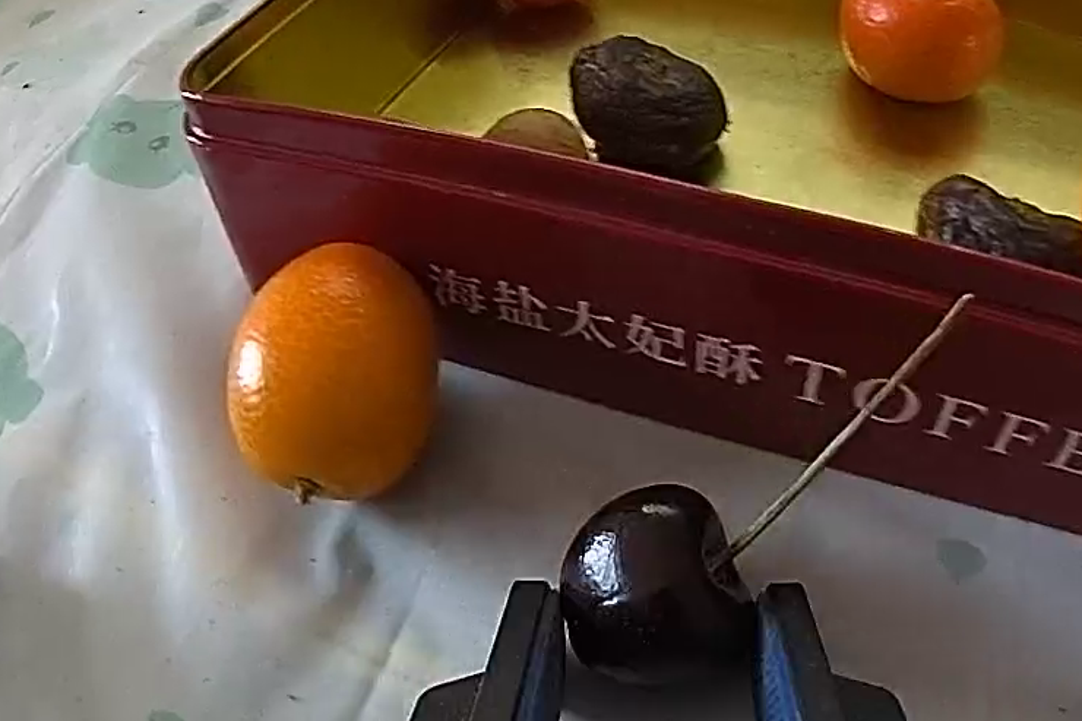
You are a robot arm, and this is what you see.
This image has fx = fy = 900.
### Which is longer in reality, the dark cherry or the orange @ 328,373? Return JSON.
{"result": "orange"}

### In the wrist camera image, does the orange @ 328,373 need to be moved right or left to be at the dark cherry? Return JSON.
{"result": "right"}

### Please state whether the orange @ 328,373 is down or up from the dark cherry in the image frame. Return JSON.
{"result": "up"}

### To sit in the horizontal centre of the image, should the red toffee tin @ 807,397 move right or left? Return JSON.
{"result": "left"}

